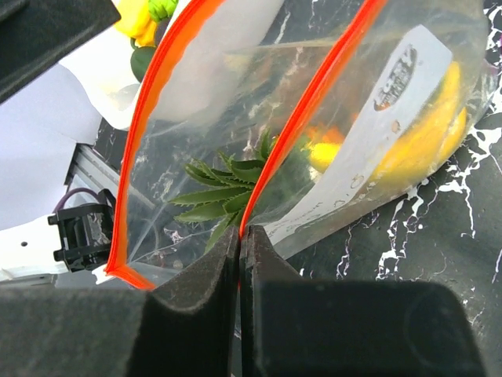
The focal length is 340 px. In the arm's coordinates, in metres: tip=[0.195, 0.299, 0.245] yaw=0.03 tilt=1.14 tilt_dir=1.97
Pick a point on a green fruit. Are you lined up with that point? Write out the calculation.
Green fruit: pixel (141, 56)
Where the gripper would land if lowered vertically: (392, 234)
Gap right in the image ≈ -0.322 m
Gap up in the image ≈ 0.261 m
Image right, in the arm's axes = (cos(yaw), sin(yaw)) = (cos(0.03), sin(0.03)) = (1.000, 0.030)
Image up, in the arm's axes = (-sin(yaw), cos(yaw)) = (-0.030, 1.000)
Move = gap right × image right + gap up × image up = -0.322 × (1.000, 0.030) + 0.261 × (-0.030, 1.000) = (-0.330, 0.251) m
New position = tip + move = (0.195, 0.299) + (-0.330, 0.251) = (-0.135, 0.550) m
Distance to move = √((-0.330)² + 0.251²) = 0.415 m
Lined up (within 0.02 m)? 0.415 ≥ 0.02, so no
